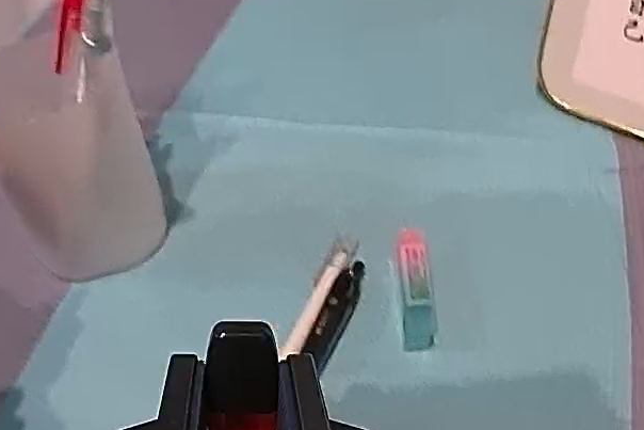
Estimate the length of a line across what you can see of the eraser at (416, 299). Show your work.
True size ≈ 5.1 cm
Opposite edges: (411, 230), (421, 351)
Apparent size = sqrt((421 - 411)^2 + (351 - 230)^2) = 121 px
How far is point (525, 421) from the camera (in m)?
0.22
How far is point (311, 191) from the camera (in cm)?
32.3
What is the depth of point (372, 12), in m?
0.43
